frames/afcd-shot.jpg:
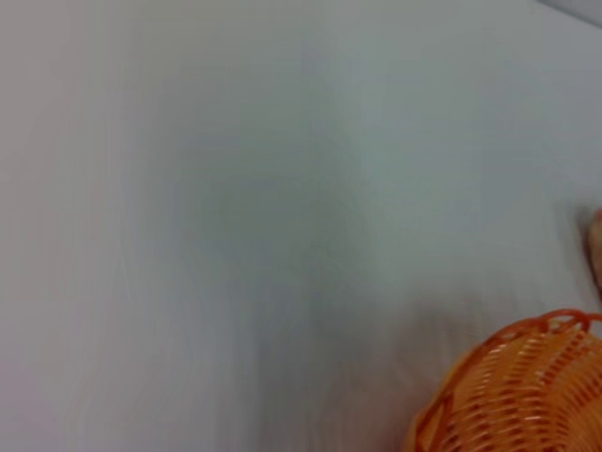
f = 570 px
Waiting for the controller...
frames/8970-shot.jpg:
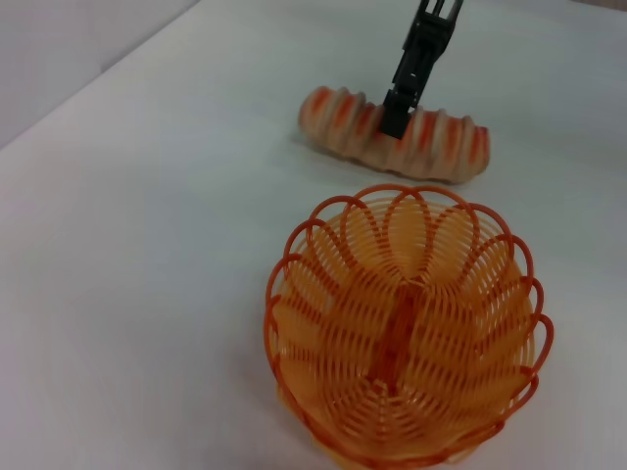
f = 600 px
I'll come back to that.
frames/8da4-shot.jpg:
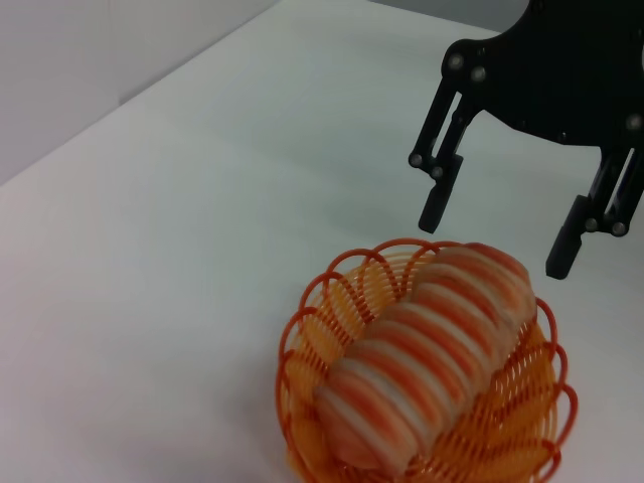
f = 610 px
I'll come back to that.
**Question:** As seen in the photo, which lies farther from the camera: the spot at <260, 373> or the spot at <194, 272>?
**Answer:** spot at <194, 272>

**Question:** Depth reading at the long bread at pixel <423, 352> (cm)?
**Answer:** 26.8

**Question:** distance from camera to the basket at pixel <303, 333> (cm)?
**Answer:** 29.0

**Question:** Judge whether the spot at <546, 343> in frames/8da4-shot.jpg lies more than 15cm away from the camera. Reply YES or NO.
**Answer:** YES.

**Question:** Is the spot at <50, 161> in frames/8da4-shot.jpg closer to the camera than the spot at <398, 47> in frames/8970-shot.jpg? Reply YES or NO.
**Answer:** YES.

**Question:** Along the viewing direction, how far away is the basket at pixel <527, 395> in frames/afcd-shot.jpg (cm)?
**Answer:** 24.9

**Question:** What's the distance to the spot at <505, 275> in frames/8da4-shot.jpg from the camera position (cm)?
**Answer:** 29.8

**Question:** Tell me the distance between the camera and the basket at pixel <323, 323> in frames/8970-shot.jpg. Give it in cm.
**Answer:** 30.5

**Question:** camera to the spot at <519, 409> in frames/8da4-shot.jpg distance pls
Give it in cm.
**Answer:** 29.0

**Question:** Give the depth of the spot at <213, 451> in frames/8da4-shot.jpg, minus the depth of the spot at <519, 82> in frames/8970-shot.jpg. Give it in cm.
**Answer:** -25.0

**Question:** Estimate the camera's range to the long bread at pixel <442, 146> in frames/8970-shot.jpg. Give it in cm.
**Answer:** 40.0

